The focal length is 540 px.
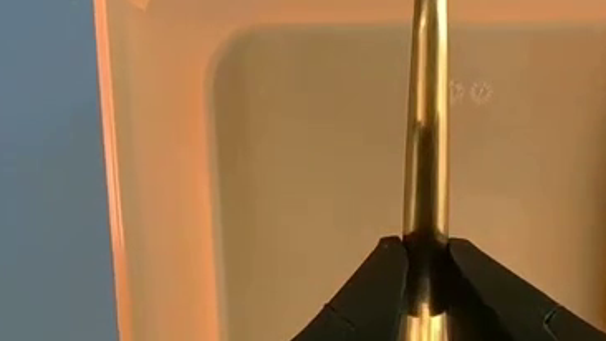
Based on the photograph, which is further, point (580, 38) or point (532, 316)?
point (580, 38)

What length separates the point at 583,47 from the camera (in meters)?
0.17

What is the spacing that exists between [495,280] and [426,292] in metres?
0.02

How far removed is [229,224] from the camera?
16.8 centimetres

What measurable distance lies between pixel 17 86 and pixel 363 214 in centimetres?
10.8

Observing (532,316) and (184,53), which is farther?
(184,53)

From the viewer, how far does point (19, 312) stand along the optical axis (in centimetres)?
17.0

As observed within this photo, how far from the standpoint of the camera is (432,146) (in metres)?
0.10

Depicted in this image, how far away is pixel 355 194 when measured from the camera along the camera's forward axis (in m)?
0.17

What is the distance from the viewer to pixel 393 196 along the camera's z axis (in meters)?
0.17

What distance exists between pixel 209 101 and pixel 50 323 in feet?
0.26

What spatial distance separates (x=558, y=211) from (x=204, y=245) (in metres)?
0.11

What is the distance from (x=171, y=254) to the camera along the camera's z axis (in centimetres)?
16.0

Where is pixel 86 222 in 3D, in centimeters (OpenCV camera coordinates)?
(-6.3, 1.5, 17.0)

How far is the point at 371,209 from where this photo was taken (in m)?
0.17

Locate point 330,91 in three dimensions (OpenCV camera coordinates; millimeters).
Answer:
(9, -24, 168)

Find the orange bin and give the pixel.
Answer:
[156, 129]
